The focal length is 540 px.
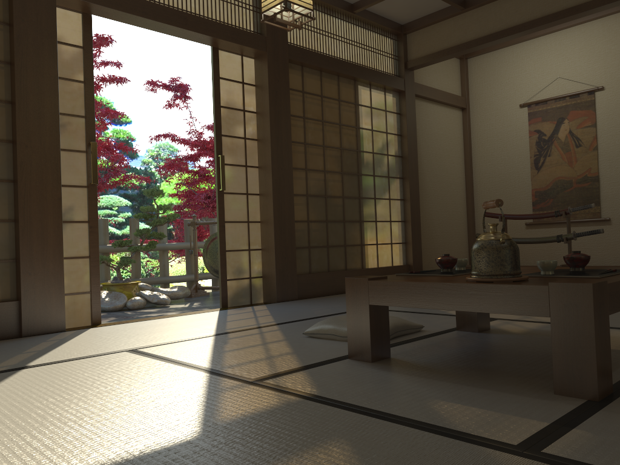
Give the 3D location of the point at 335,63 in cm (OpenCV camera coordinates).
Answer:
(25, -170, 539)

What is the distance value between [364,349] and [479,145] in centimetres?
548

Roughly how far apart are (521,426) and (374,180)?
4.58 m

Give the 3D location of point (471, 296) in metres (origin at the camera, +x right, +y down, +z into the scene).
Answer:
(0.57, 0.22, 1.88)

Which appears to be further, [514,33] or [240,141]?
[514,33]

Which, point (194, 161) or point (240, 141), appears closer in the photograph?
point (240, 141)

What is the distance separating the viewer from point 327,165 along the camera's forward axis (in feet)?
17.6

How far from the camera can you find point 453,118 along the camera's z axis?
7.01 metres

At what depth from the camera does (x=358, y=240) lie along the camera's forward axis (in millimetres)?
5648

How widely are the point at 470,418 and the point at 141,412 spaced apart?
0.99 metres

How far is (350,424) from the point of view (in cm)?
148

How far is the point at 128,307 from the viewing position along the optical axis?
5.51 metres

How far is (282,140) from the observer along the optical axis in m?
4.85

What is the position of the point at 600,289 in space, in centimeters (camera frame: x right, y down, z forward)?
(89, 17, 164)

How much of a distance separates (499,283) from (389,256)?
415 cm

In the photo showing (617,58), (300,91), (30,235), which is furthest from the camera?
(617,58)

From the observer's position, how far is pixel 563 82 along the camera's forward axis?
6.29m

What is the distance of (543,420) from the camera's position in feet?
4.75

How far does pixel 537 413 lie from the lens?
4.94 feet

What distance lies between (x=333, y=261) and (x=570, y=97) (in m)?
3.45

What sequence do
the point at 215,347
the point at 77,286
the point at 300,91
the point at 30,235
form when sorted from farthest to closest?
the point at 300,91 → the point at 77,286 → the point at 30,235 → the point at 215,347

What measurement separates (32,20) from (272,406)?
3.07 metres
